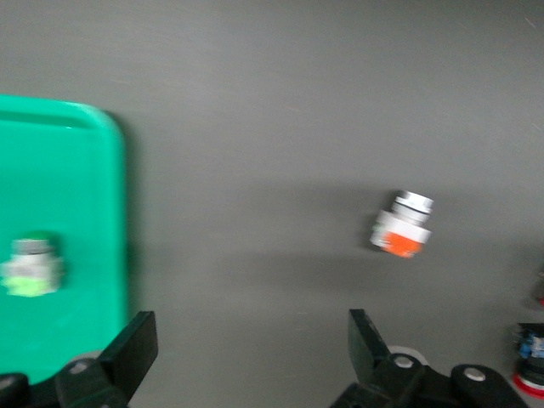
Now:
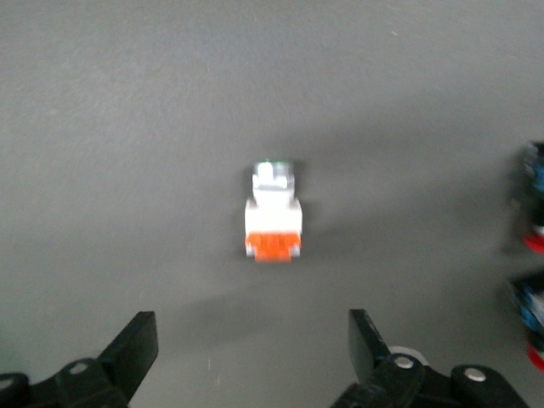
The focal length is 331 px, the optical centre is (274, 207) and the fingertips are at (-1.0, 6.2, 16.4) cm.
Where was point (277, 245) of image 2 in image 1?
[402, 246]
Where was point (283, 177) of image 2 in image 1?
[424, 205]
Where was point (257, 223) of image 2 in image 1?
[395, 227]
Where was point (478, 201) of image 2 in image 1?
[519, 264]
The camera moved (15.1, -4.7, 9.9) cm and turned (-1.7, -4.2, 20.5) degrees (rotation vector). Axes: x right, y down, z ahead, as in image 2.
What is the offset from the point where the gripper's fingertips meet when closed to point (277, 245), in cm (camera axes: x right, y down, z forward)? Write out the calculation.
Match in image 1: (402, 246)
Lens distortion: small
Corrected for the turn = (402, 246) rotated by (1.7, 4.2, -20.5) degrees = (434, 184)
Disparity in x = 434 - 277 = 157 px
Pixels from centre = 434 - 274 = 160 px
Depth = (focal length * move right - pixels from centre * move ahead) / disparity = (331 * 15.1 - 160 * 9.9) / 157 = (4998.1 - 1584) / 157 = 3414.1 / 157 = 21.7 cm
Right of the camera = (x - centre x) * depth / focal length = (277 - 274) * 21.7 / 331 = 0.2 cm
Down from the camera = (y - centre y) * depth / focal length = (245 - 207) * 21.7 / 331 = 2.5 cm
Offset = (right, down, depth) - fingertips = (0.2, 2.5, 21.7) - (-1.0, 6.2, 16.4) = (1.2, -3.7, 5.3) cm
Between the fingers? no
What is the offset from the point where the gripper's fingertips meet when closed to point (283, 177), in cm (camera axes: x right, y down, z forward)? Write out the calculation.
Match in image 1: (424, 205)
Lens distortion: small
Corrected for the turn = (424, 205) rotated by (1.7, 4.2, -20.5) degrees = (442, 136)
Disparity in x = 442 - 283 = 159 px
Pixels from centre = 442 - 274 = 168 px
Depth = (focal length * move right - pixels from centre * move ahead) / disparity = (331 * 15.1 - 168 * 9.9) / 159 = (4998.1 - 1663.2) / 159 = 3334.9 / 159 = 21.0 cm
Right of the camera = (x - centre x) * depth / focal length = (283 - 274) * 21.0 / 331 = 0.6 cm
Down from the camera = (y - centre y) * depth / focal length = (177 - 207) * 21.0 / 331 = -1.9 cm
Offset = (right, down, depth) - fingertips = (0.6, -1.9, 21.0) - (-1.0, 6.2, 16.4) = (1.6, -8.1, 4.6) cm
Between the fingers? no
